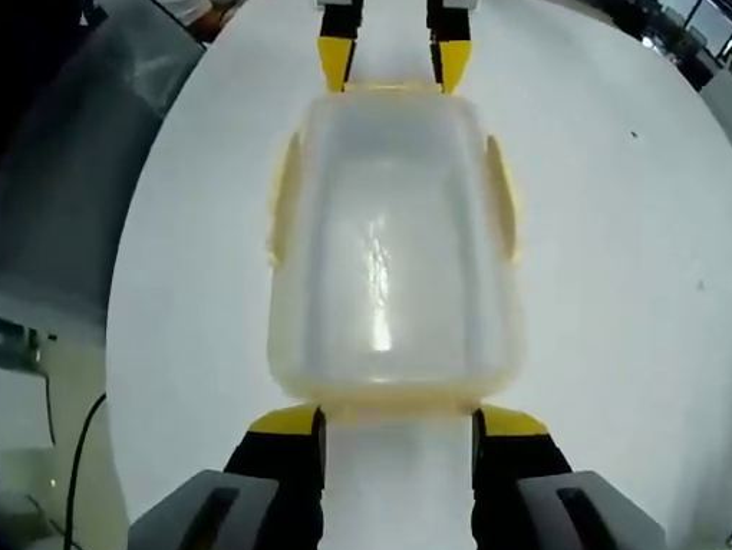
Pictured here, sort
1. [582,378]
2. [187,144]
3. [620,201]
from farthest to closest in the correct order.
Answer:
1. [187,144]
2. [620,201]
3. [582,378]

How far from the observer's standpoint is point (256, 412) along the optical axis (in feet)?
0.58

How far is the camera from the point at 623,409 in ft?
0.52

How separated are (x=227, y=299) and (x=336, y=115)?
7.05 inches

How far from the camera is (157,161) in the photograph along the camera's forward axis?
0.26 m

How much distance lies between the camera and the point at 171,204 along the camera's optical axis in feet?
0.77

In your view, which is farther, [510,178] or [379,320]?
[510,178]

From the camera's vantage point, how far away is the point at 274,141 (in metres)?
0.24

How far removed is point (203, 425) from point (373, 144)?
25.0 cm

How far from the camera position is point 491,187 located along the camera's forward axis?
217 millimetres

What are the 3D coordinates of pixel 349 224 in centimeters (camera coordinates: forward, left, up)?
(20.6, 1.1, 3.4)

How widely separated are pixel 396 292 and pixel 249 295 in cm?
10.2

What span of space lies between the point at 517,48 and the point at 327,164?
0.34 m

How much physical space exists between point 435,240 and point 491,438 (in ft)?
0.46

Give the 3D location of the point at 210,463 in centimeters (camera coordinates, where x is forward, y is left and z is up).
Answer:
(16.7, 11.4, -13.3)

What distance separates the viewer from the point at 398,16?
1.058ft

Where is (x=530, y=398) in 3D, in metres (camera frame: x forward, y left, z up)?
(0.170, -0.108, -0.083)

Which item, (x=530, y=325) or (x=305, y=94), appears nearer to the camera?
(x=530, y=325)

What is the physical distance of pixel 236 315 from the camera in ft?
0.65

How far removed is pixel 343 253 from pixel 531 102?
262 millimetres

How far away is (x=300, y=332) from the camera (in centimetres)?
18.2

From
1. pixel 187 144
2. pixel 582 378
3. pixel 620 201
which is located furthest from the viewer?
pixel 187 144

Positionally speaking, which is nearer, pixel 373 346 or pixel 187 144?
pixel 373 346
